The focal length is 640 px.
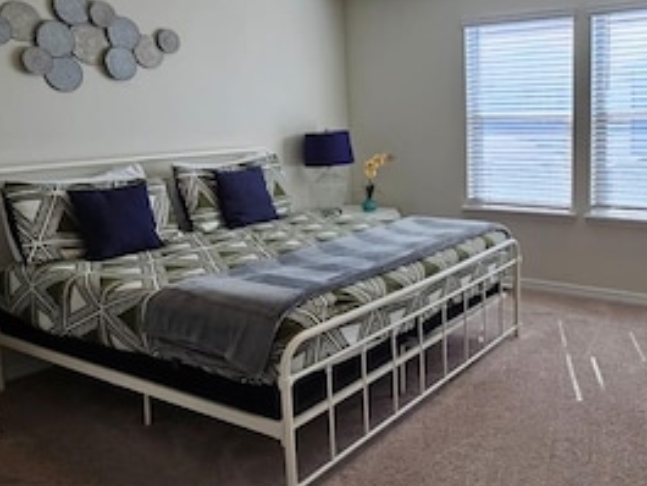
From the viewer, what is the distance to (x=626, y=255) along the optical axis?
4173mm

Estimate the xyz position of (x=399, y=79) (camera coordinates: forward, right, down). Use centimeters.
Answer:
(520, 66, -136)

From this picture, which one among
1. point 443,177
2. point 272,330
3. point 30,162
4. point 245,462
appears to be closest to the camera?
point 272,330

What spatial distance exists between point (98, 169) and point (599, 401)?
10.1 ft

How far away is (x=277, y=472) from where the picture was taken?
2.66 meters

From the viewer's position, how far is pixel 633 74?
3.94m

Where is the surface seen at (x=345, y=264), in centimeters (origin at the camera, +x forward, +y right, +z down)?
(292, 13, 9)

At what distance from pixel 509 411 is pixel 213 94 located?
2.98m

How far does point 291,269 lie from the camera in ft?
9.63

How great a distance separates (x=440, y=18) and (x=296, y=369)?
3.48 metres

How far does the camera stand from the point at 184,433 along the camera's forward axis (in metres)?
3.06

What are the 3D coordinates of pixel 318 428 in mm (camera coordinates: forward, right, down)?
(2937, 15, 813)

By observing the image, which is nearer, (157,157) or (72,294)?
(72,294)

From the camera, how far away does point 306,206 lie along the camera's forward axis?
5361mm

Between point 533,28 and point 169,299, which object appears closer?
point 169,299

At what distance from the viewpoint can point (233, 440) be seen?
116 inches

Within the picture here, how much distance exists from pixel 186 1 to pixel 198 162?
106 centimetres

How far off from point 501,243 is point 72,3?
276 centimetres

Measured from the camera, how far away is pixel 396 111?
529cm

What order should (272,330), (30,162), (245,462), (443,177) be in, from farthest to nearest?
(443,177) > (30,162) > (245,462) > (272,330)

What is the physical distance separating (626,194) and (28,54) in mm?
3731

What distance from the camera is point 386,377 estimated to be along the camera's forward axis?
10.6ft

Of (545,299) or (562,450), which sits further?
(545,299)
